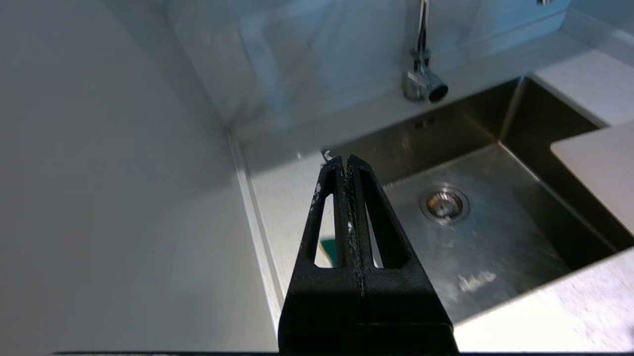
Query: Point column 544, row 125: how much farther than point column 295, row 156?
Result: 10.4 cm
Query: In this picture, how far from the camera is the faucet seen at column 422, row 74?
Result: 65.1 cm
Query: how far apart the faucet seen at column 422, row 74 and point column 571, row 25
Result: 42.8 cm
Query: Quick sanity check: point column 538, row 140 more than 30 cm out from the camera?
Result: yes
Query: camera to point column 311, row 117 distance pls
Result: 68.2 cm
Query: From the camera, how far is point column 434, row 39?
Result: 67.4 cm
